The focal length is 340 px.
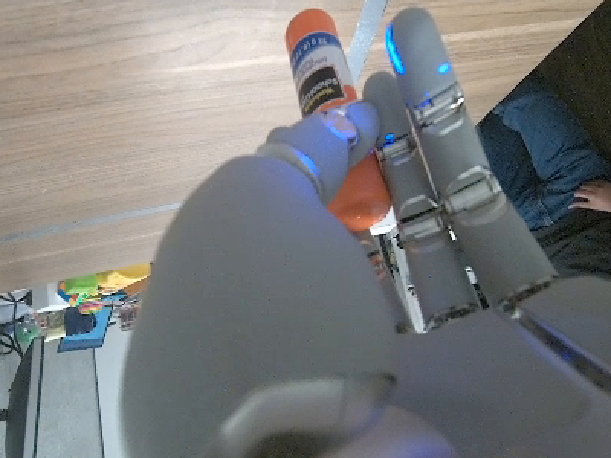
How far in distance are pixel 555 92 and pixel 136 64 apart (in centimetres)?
168.7

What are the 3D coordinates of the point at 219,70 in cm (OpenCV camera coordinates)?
(-6.8, -11.3, 26.9)

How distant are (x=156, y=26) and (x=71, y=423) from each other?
232.2 centimetres

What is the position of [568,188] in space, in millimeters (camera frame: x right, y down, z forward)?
(983, -136, 1282)

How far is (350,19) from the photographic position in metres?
0.26

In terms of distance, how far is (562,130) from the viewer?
1300 millimetres

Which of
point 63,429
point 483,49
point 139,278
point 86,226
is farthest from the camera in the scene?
point 63,429

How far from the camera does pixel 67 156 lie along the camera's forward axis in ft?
1.05

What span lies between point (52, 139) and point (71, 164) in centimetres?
4.1

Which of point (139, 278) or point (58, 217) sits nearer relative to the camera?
point (58, 217)

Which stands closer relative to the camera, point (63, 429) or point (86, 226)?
point (86, 226)

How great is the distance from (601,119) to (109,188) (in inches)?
65.22

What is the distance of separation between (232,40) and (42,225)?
367 mm

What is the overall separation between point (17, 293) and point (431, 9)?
3.431 feet

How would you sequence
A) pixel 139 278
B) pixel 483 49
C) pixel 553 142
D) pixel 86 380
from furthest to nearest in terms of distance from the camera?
pixel 86 380 → pixel 553 142 → pixel 139 278 → pixel 483 49

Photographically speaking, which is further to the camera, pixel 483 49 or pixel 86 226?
pixel 86 226

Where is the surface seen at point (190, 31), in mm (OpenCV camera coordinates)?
(-77, -120, 230)

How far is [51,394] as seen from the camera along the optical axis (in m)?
1.73

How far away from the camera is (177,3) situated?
211 mm

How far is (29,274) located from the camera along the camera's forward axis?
595 millimetres

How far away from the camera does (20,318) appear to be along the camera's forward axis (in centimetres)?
100.7

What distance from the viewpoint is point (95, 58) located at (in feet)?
0.76

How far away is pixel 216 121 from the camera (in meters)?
0.33
